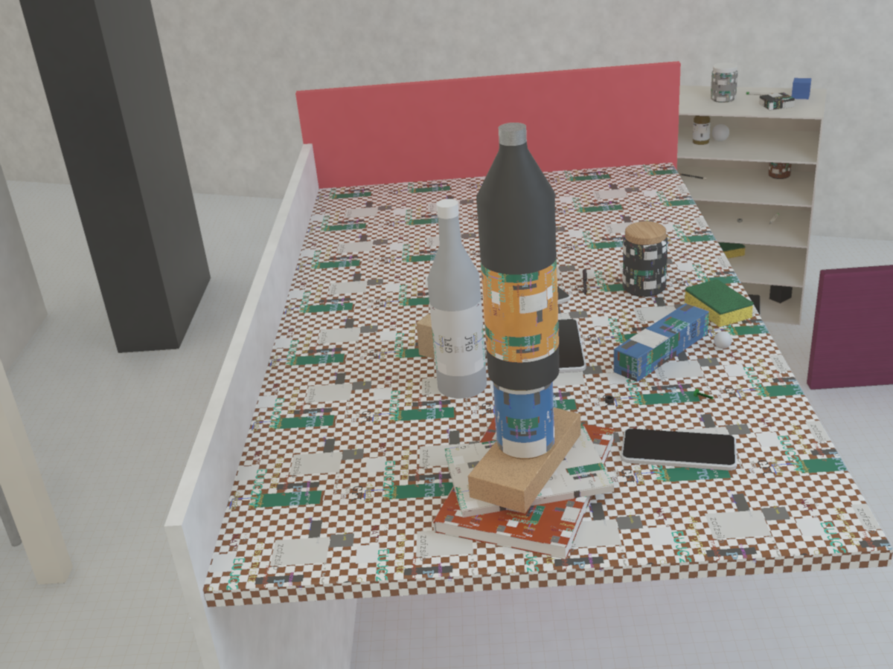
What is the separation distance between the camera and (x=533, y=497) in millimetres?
1238

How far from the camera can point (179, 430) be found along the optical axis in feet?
10.44

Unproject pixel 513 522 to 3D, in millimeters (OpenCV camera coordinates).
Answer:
(82, 230, 1229)

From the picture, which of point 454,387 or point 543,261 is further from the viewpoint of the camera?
point 454,387

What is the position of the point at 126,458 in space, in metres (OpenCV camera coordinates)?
(-0.983, 0.380, 3.073)

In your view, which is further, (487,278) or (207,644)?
(207,644)

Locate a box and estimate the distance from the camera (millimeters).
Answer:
[660, 342], 1523 millimeters

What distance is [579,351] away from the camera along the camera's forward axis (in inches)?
62.36

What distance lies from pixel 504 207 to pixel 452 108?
1197 millimetres

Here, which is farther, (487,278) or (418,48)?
(418,48)

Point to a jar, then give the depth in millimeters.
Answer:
(644, 259), 1698 millimeters

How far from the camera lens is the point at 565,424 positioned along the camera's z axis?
4.329ft

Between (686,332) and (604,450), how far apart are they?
1.051ft

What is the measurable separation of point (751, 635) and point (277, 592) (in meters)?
1.45

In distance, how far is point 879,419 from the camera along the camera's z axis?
2947 mm

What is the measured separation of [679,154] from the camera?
130.37 inches

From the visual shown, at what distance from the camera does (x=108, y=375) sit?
3516 millimetres

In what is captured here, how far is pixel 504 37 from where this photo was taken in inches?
160.70

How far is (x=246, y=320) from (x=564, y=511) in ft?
1.96
